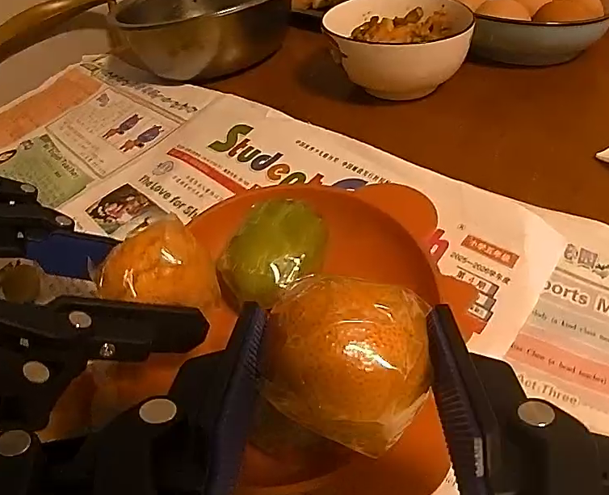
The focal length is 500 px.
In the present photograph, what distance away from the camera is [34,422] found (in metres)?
0.100

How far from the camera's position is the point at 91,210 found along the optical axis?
304 millimetres

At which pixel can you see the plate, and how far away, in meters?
(375, 237), 0.231 meters

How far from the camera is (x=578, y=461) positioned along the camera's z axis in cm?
6.4

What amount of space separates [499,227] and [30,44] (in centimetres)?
108.2

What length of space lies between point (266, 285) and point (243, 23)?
0.253 meters

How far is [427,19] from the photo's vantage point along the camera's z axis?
36.2cm

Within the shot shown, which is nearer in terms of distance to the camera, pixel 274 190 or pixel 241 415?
pixel 241 415

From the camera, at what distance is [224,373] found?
0.095m

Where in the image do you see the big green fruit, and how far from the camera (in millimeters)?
(275,248), 210 millimeters

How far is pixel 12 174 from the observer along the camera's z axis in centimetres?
35.6

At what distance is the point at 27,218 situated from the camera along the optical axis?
166 millimetres

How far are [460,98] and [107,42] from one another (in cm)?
101.9

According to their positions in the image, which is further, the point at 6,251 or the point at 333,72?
the point at 333,72

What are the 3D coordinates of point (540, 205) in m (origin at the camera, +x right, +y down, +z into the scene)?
(0.133, -0.022, 0.257)

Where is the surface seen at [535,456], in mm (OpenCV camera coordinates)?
(37, 35, 70)

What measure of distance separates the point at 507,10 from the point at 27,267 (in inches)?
15.62

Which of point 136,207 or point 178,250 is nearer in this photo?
point 178,250

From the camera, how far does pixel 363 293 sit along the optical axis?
4.21 inches
